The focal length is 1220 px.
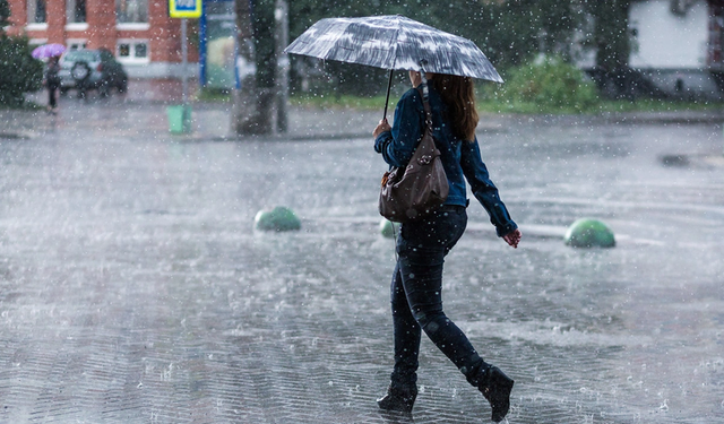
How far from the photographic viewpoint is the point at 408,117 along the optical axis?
4.98 meters

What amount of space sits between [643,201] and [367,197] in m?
3.38

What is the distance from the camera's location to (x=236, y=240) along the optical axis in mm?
11141

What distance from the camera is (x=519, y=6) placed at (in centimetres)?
4659

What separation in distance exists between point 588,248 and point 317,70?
34.1m

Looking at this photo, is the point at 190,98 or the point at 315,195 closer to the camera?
the point at 315,195

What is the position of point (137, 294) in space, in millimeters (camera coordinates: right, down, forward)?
(-1549, 569, 8398)

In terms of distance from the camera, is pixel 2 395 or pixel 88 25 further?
pixel 88 25

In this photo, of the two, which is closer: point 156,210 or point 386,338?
point 386,338

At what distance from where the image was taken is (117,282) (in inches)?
351

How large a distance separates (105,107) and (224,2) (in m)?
5.89

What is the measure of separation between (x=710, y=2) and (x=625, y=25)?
11.9 feet

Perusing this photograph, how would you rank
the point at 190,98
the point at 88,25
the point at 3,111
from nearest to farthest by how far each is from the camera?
the point at 3,111
the point at 190,98
the point at 88,25

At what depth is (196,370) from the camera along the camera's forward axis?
6.14 metres

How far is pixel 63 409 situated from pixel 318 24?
6.71 ft

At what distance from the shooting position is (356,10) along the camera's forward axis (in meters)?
42.1

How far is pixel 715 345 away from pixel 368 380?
2.24 m

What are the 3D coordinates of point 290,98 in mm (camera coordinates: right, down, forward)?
(-2518, -3965, 42688)

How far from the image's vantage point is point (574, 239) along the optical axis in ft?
36.2

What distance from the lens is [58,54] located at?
108 feet

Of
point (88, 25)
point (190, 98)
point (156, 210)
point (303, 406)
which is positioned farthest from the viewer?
point (88, 25)

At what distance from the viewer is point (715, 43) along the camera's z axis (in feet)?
160

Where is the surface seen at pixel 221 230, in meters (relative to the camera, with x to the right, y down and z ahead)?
(-1.36, 0.17, 11.76)
